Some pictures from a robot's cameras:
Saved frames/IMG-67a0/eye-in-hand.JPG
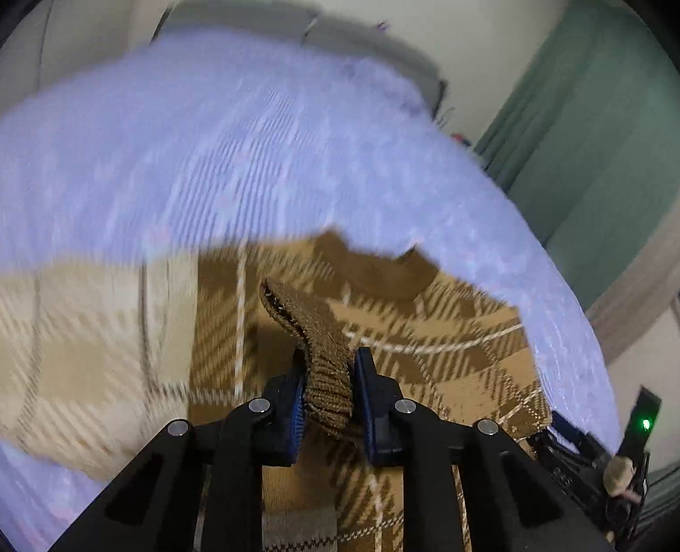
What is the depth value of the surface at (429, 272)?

27 centimeters.

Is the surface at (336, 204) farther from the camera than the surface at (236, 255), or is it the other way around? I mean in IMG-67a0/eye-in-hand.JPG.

The surface at (336, 204).

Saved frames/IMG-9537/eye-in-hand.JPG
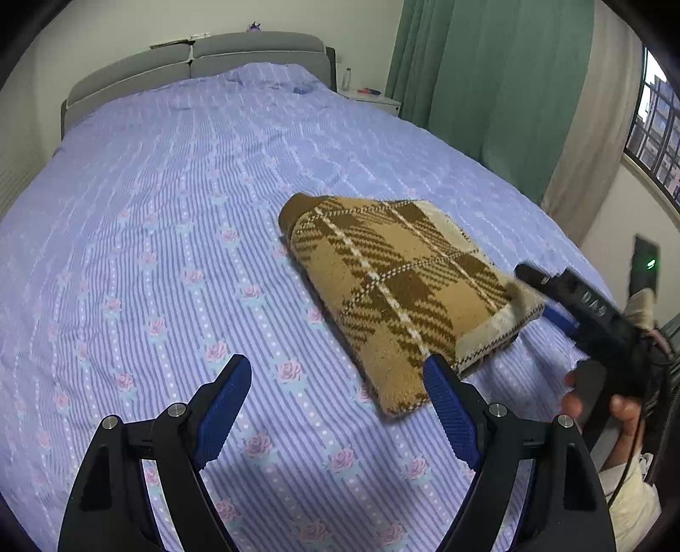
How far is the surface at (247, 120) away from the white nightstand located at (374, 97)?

164 centimeters.

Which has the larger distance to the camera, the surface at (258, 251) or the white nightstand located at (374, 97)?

The white nightstand located at (374, 97).

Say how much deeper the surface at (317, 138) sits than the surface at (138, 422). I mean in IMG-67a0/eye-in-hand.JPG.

29 centimeters.

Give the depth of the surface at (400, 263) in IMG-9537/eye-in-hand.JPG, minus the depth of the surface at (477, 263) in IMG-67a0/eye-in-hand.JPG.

-15 centimeters.

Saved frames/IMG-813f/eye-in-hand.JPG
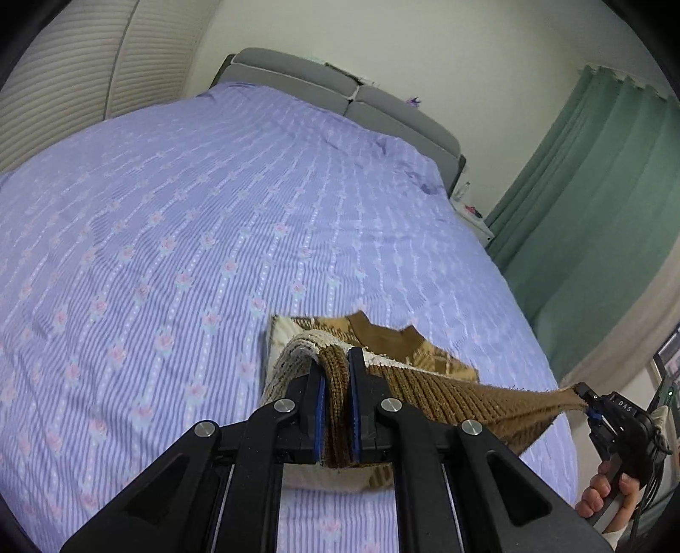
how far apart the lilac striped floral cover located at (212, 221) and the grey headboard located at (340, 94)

151 centimeters.

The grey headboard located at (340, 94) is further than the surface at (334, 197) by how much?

72 centimeters.

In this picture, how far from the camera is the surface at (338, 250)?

46 centimeters.

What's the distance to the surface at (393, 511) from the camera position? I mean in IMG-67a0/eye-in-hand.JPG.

13 centimeters.

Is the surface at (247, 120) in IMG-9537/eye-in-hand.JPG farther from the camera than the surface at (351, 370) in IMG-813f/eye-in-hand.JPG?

Yep.

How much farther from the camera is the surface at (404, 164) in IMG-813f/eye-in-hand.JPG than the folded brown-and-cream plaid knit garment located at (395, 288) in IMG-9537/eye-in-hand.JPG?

96 centimeters.

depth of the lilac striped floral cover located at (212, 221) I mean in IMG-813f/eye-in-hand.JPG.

38 centimeters.

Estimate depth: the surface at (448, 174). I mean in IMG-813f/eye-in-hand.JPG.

160 centimeters.

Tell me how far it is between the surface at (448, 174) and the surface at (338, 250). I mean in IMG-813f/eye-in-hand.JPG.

157 centimeters.

